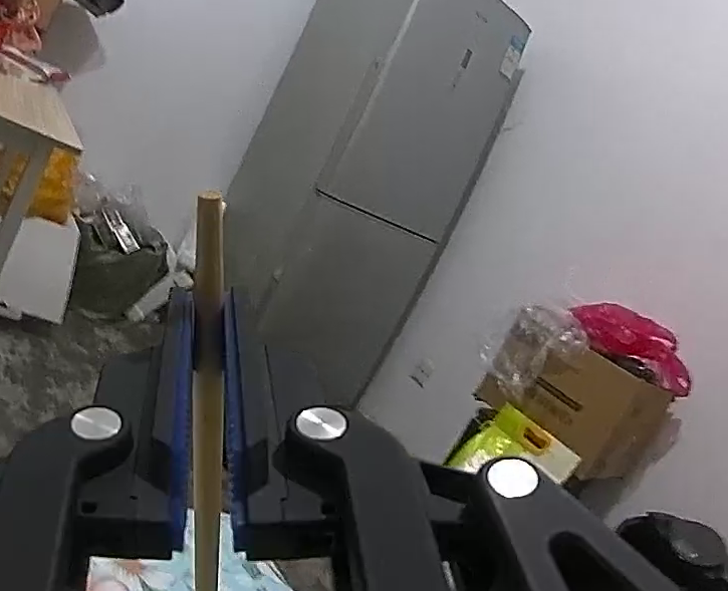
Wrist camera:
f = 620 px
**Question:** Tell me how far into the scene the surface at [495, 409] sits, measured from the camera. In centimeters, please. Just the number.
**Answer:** 168.6

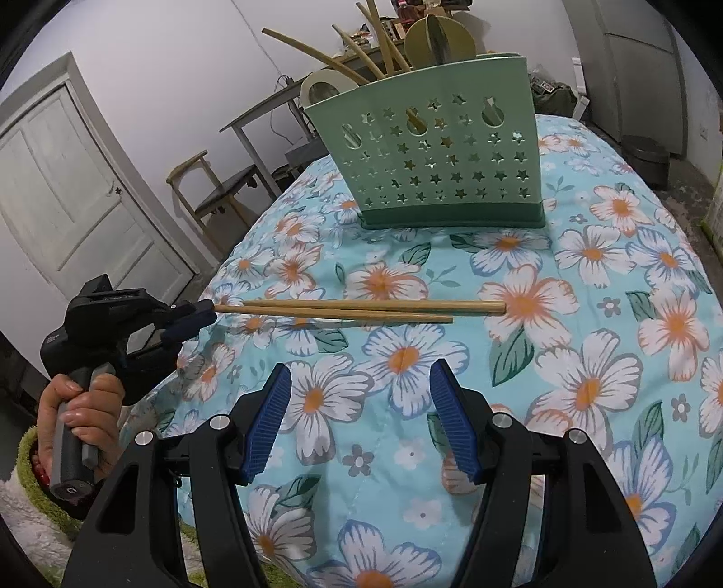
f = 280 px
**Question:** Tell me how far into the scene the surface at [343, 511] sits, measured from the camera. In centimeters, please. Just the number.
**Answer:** 11.2

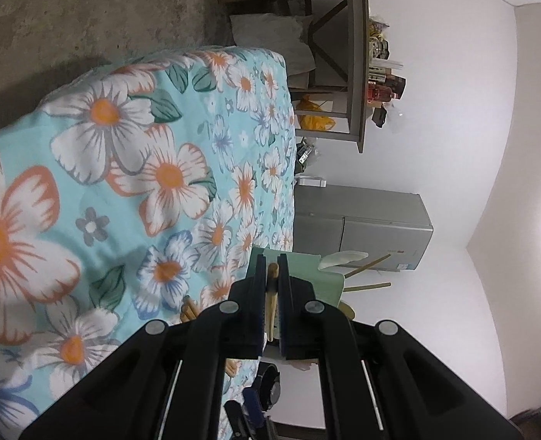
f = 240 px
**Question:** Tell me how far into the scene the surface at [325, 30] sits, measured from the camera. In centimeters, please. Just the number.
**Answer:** 137.0

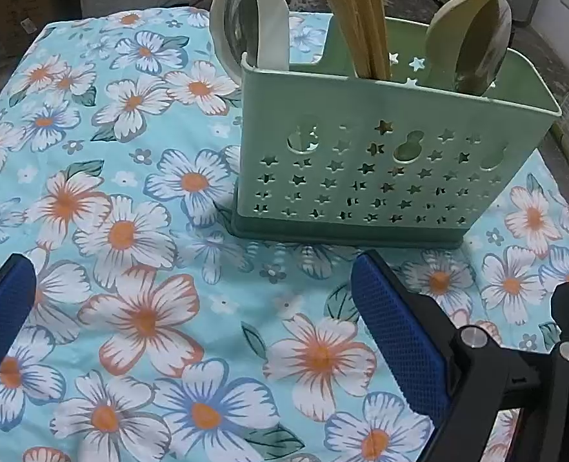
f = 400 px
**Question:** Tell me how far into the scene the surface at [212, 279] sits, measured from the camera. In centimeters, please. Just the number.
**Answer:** 24.1

